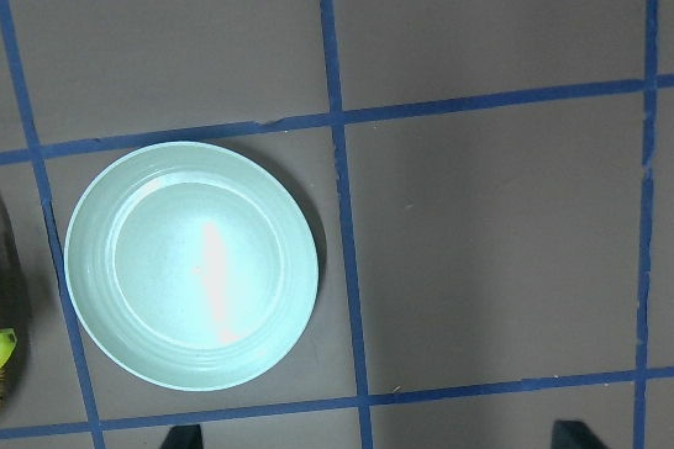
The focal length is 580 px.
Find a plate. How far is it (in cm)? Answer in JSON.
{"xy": [191, 270], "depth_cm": 46.8}
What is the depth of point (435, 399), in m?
0.502
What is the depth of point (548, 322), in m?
0.483
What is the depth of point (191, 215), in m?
0.456
